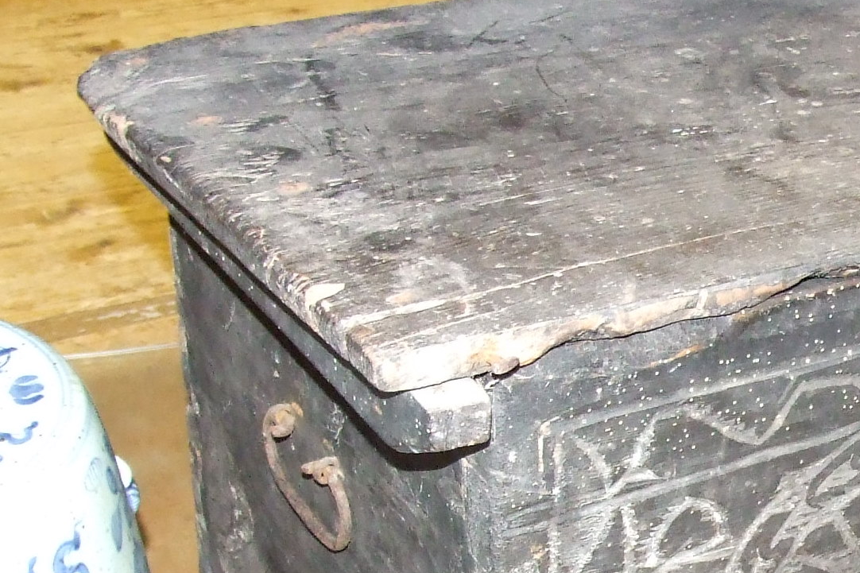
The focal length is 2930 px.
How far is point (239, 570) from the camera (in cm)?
225.2
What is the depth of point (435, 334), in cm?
178.9
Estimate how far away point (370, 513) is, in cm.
200.3
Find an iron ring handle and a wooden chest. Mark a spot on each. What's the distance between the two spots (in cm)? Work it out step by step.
Iron ring handle: pixel (315, 471), depth ≈ 202.1 cm
Wooden chest: pixel (809, 428), depth ≈ 198.7 cm
Gap across the image ≈ 34.2 cm
Depth gap = 202.1 - 198.7 = 3.4 cm
Straight-line distance = sqrt(gap across the image^2 + depth gap^2) = sqrt(34.2^2 + 3.4^2) = 34.4 cm
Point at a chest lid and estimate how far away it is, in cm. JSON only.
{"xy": [785, 119], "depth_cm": 210.1}
